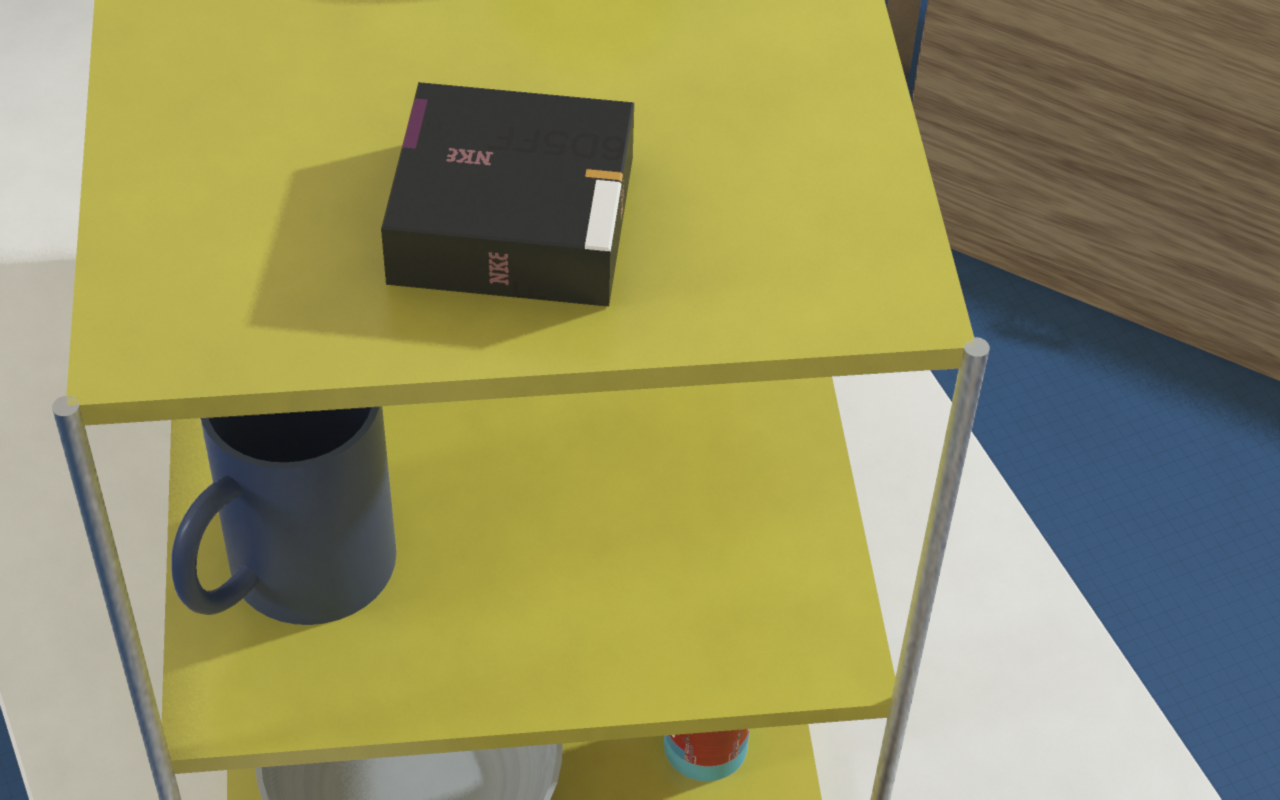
The mug at (x=293, y=515) is farther from the camera than the box at (x=509, y=194) by 131 millimeters.
In this image, the depth of pixel (x=462, y=787) is roughly 1161 millimeters.
From where the picture was taken, pixel (x=525, y=760) is about 1160 millimeters away.
The image puts pixel (x=431, y=170) at a depth of 773 millimeters.
